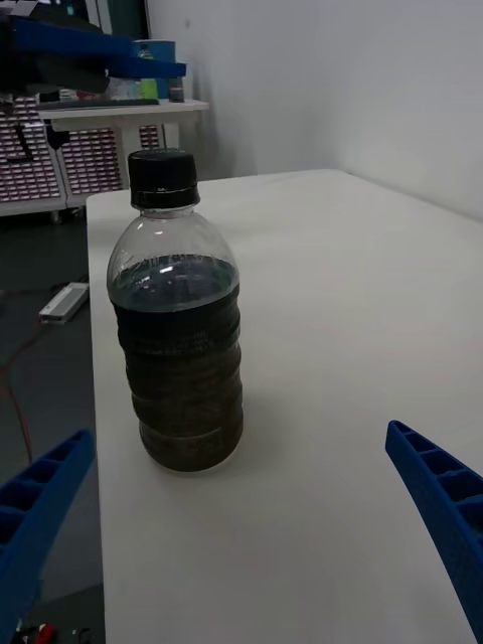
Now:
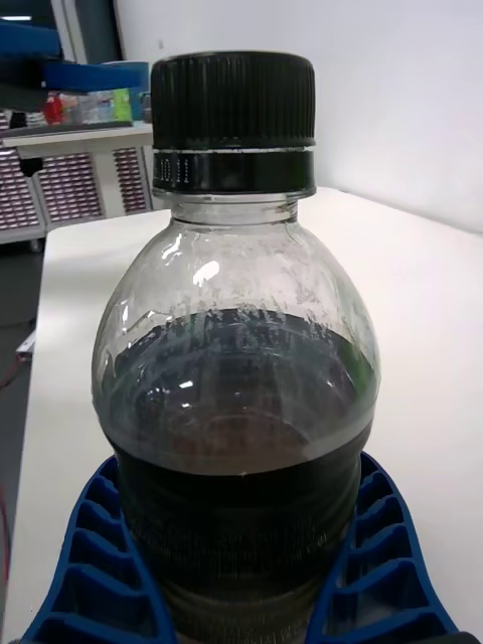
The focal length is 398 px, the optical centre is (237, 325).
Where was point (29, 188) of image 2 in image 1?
[52, 161]
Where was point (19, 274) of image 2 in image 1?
[40, 243]
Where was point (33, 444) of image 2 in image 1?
[99, 340]
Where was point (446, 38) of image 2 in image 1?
[445, 40]
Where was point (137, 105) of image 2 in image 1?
[163, 83]
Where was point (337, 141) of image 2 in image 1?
[348, 127]
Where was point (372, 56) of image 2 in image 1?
[382, 51]
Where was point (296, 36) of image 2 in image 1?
[316, 27]
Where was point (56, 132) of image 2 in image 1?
[87, 107]
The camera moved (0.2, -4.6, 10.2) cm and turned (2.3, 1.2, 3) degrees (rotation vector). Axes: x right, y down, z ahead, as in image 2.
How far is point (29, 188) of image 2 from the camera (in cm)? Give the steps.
Same point in image 1: (52, 161)
Lens distortion: small
Corrected for the turn = (52, 161) rotated by (-2.3, -1.2, -3) degrees = (37, 188)
Parallax in x = 37 - 29 = 8 px, too small to triangulate
Depth ~ 285.0 cm
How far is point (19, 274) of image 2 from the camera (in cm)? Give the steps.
Same point in image 1: (40, 243)
Lens distortion: small
Corrected for the turn = (40, 243) rotated by (-2.3, -1.2, -3) degrees = (27, 269)
Parallax in x = 27 - 19 = 8 px, too small to triangulate
Depth ~ 279.5 cm
